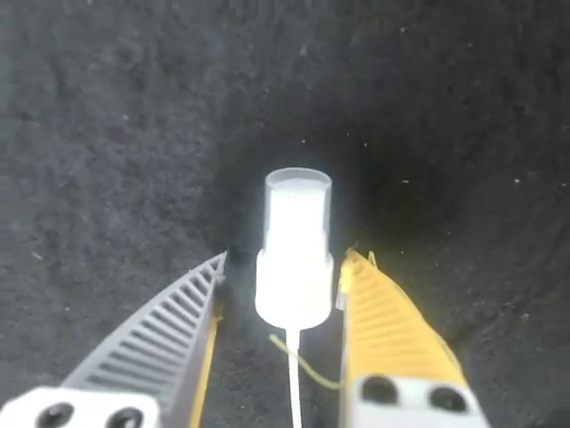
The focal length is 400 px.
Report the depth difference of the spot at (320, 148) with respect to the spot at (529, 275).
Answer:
-0.025 meters
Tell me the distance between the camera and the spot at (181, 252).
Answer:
0.123 meters
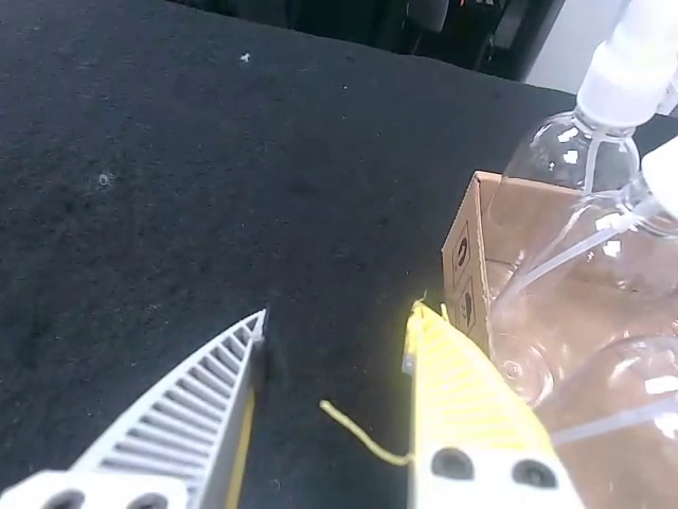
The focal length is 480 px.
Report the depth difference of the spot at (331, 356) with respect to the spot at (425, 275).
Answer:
-0.039 meters
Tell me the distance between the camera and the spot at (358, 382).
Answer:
0.202 meters
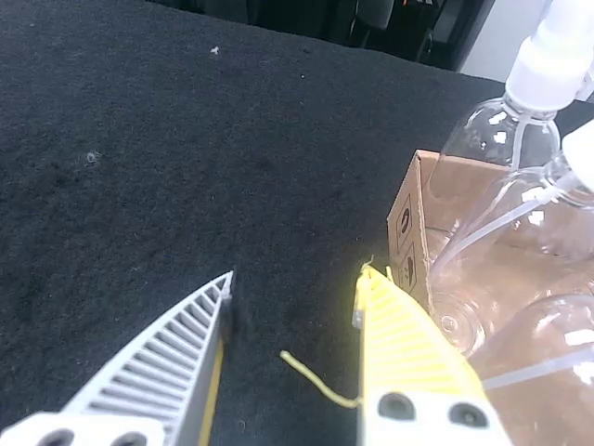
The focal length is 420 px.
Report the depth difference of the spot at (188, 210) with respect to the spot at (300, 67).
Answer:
-0.131 meters
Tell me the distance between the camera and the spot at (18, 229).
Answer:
0.222 meters
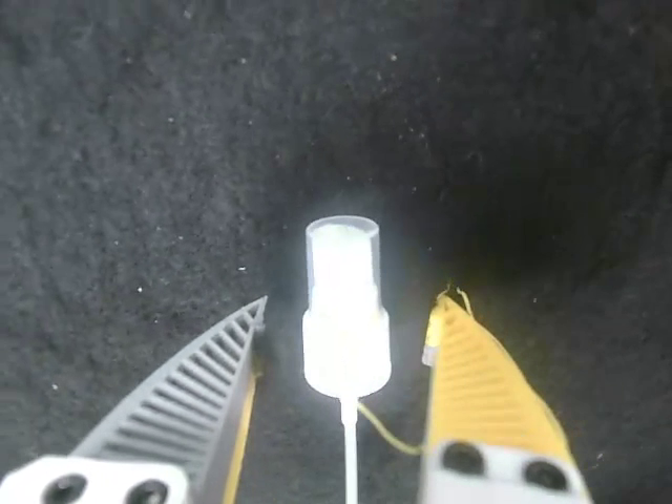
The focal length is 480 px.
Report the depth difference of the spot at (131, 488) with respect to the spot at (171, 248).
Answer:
-0.055 meters
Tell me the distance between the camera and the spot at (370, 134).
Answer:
0.113 meters
